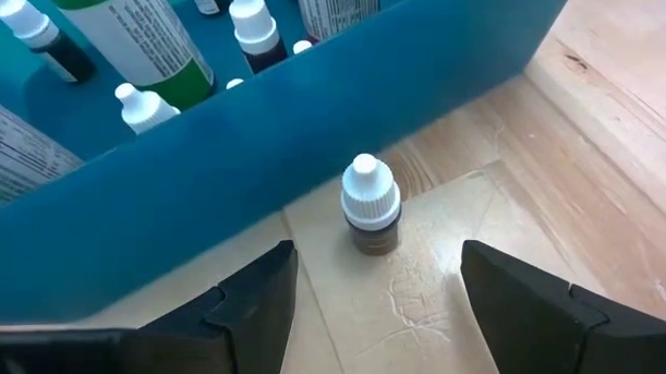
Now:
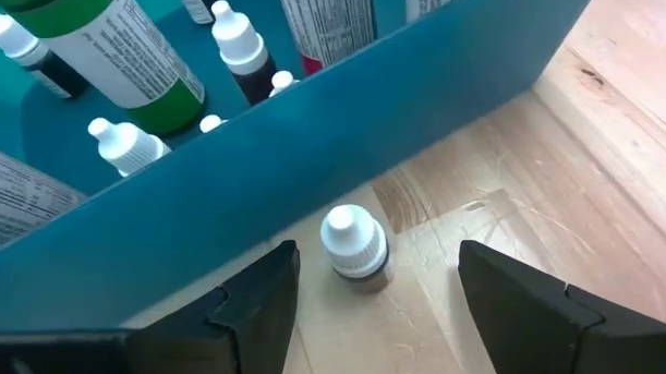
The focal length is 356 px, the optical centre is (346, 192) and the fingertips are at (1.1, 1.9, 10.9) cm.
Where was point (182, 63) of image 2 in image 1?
[194, 47]
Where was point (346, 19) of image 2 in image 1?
[356, 0]
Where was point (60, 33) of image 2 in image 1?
[87, 4]
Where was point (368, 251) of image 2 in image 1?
[386, 200]
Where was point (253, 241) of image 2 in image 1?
[265, 211]
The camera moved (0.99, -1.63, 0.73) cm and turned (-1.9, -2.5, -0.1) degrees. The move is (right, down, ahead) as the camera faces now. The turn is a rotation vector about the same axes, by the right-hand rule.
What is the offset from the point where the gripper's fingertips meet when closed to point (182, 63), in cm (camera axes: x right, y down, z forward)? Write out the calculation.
In image 1: (194, 47)
Lens distortion: small
Without the rotation = (194, 47) rotated by (1.9, 2.5, 0.1) degrees = (210, 35)
Disparity in x = 210 - 182 = 28 px
Pixels from centre = 210 - 346 = -136 px
Depth = (focal length * move right - pixels from centre * move ahead) / disparity = (356 * 0.99 - (-136) * 0.73) / 28 = (352.44 - (-99.28)) / 28 = 451.72 / 28 = 16.1 cm
Right of the camera = (x - centre x) * depth / focal length = (182 - 346) * 16.1 / 356 = -7.4 cm
Down from the camera = (y - centre y) * depth / focal length = (63 - 192) * 16.1 / 356 = -5.8 cm
From the fingertips = (right, down, depth) - fingertips = (-7.4, -5.8, 16.1) - (1.1, 1.9, 10.9) = (-8.5, -7.7, 5.2) cm
Between the fingers? no
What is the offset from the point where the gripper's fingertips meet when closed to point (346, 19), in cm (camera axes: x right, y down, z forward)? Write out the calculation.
In image 1: (356, 0)
Lens distortion: small
Without the rotation = (356, 0) rotated by (1.9, 2.5, 0.1) degrees = (372, -16)
Disparity in y = -16 - 19 = -35 px
Pixels from centre = -16 - 192 = -208 px
Depth = (focal length * move down - pixels from centre * move ahead) / disparity = (356 * (-1.63) - (-208) * 0.73) / (-35) = (-580.28 - (-151.84)) / (-35) = -428.44 / (-35) = 12.2 cm
Right of the camera = (x - centre x) * depth / focal length = (346 - 346) * 12.2 / 356 = 0.0 cm
Down from the camera = (y - centre y) * depth / focal length = (19 - 192) * 12.2 / 356 = -5.9 cm
From the fingertips = (right, down, depth) - fingertips = (0.0, -5.9, 12.2) - (1.1, 1.9, 10.9) = (-1.1, -7.8, 1.3) cm
Between the fingers? no
